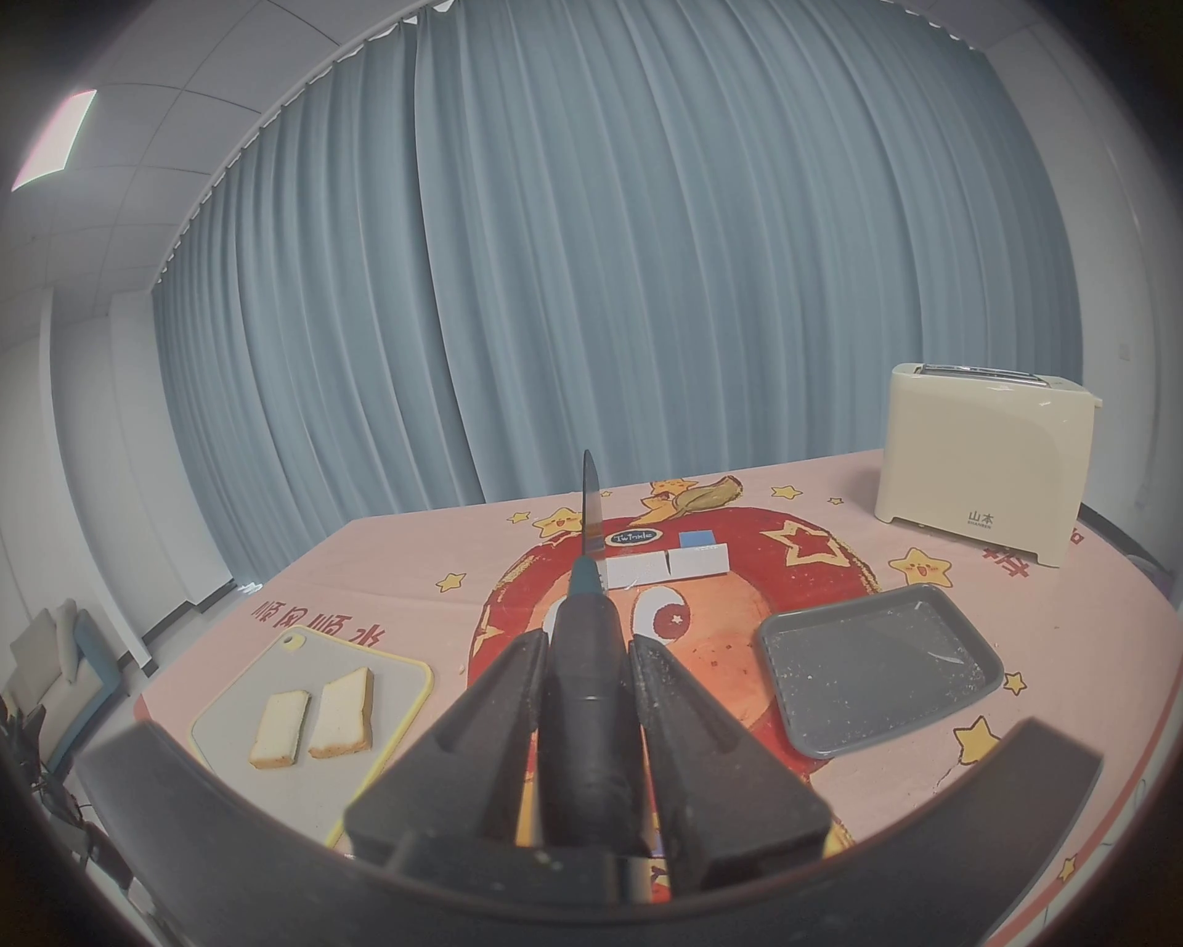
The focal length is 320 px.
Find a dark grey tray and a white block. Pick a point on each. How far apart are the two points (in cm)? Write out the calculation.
Dark grey tray: pixel (848, 705), depth: about 12.7 cm
White block: pixel (696, 560), depth: about 27.7 cm
Difference in the image plane: about 7.5 cm
Depth difference = 27.7 - 12.7 = 15.0 cm
Straight-line distance = sqrt(difference in the image plane^2 + depth difference^2) = sqrt(7.5^2 + 15.0^2) = 16.8 cm
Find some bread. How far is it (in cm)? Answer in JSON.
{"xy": [347, 698], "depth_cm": 17.9}
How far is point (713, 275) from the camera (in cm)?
78.7
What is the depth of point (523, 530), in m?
0.441
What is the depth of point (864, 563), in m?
0.233
